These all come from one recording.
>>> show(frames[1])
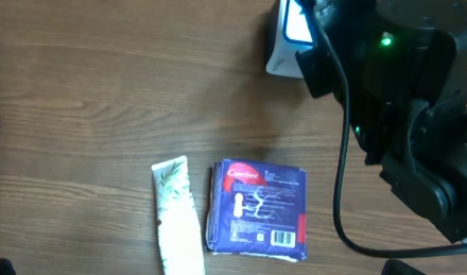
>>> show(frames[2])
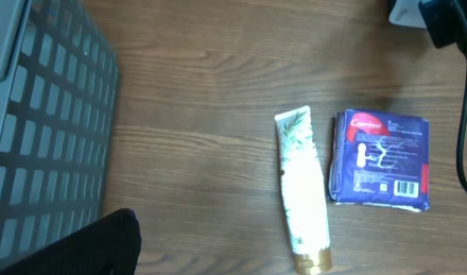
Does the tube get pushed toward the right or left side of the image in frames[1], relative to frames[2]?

Left.

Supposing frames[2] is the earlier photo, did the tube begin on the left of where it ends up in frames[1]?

No.

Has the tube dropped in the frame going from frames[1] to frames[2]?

No.

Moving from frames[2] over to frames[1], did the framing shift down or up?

Up.

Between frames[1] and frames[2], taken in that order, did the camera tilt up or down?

Down.

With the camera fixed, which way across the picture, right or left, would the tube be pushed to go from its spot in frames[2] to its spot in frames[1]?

Left.

